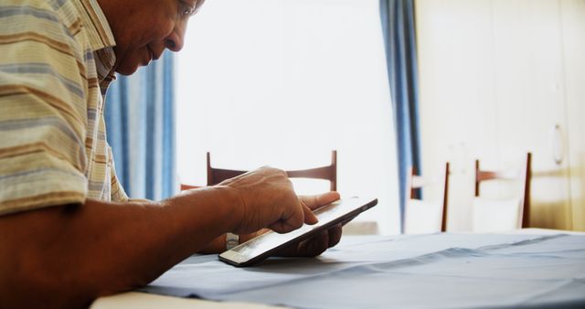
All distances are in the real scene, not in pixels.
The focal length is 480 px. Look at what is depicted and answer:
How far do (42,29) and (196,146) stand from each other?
286 cm

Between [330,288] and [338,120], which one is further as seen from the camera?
[338,120]

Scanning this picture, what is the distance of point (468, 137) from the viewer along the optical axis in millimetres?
3072

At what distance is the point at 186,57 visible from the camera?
341 cm

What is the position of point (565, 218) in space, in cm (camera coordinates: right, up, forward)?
(128, -30, 227)

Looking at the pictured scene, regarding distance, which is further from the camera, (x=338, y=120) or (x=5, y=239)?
(x=338, y=120)

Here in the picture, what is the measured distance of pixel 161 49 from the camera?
37.3 inches

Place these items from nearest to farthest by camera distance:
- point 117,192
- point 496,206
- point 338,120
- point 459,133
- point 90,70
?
1. point 90,70
2. point 117,192
3. point 496,206
4. point 459,133
5. point 338,120

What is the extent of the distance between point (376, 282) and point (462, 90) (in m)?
2.84

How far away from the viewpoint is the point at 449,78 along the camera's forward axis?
334 cm

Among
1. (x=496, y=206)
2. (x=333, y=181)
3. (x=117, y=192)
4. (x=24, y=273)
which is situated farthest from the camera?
(x=496, y=206)

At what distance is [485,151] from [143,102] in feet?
7.15

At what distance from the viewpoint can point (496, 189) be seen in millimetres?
2785

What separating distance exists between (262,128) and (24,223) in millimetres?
3108

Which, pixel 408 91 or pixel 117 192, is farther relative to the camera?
pixel 408 91

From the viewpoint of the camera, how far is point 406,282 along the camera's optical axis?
54cm

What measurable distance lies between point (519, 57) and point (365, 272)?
2.34 m

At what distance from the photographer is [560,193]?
2293mm

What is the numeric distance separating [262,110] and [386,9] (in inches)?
52.9

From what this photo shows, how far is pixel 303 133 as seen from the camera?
3648 mm

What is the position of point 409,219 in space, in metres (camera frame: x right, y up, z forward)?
(0.69, -0.39, 2.86)

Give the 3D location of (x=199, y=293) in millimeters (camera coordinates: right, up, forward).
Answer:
(-97, -144, 505)

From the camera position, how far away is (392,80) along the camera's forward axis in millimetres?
3896
